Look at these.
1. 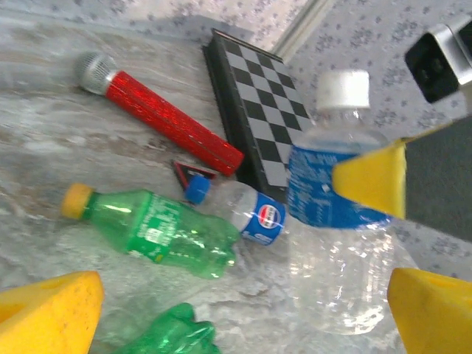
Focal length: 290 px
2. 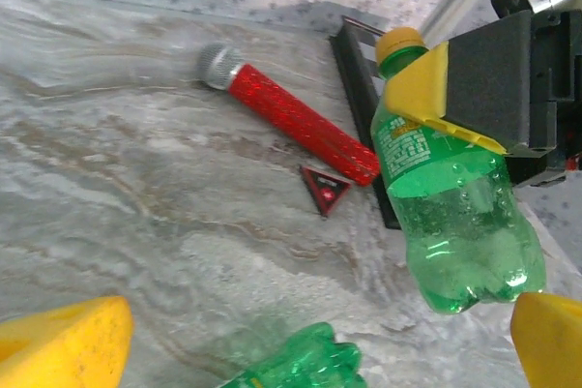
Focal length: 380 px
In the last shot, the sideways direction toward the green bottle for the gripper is right.
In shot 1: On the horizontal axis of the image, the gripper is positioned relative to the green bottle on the right.
